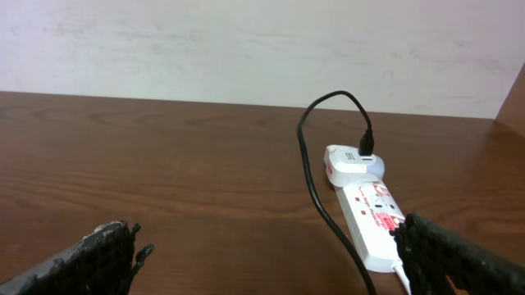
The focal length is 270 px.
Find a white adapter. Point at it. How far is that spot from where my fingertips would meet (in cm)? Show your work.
Where the fingertips would meet: pixel (259, 243), depth ≈ 9.5 cm
White adapter: pixel (372, 213), depth ≈ 31.1 cm
Forward = object depth - fingertip depth = 31.1 - 9.5 = 21.6 cm
Right of the fingertips ≈ 13.3 cm
Down from the fingertips ≈ 4.4 cm
Distance = √(forward² + right² + down²) = √(21.6² + 13.3² + 4.4²) = 25.7 cm
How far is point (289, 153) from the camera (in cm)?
45.7
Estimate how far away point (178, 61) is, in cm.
57.2
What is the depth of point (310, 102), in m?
0.62
